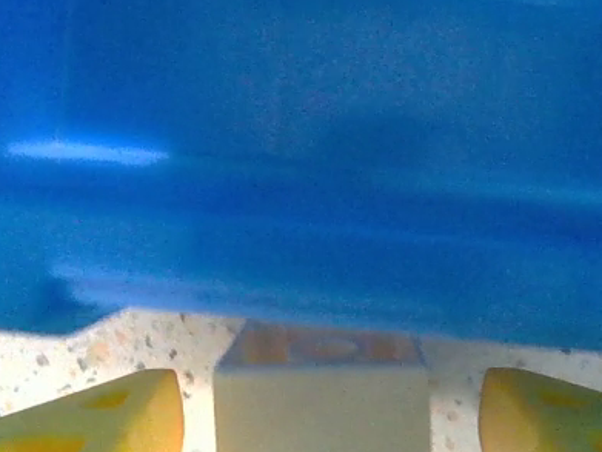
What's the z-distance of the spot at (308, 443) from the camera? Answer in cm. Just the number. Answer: 9.1
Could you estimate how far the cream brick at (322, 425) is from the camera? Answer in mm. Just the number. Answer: 90
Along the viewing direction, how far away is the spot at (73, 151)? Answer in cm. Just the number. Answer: 11.6
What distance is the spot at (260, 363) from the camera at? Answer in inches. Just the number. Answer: 3.6
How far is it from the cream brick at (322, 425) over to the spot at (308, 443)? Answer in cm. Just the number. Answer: 0.3
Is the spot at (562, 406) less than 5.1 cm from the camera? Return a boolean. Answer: false
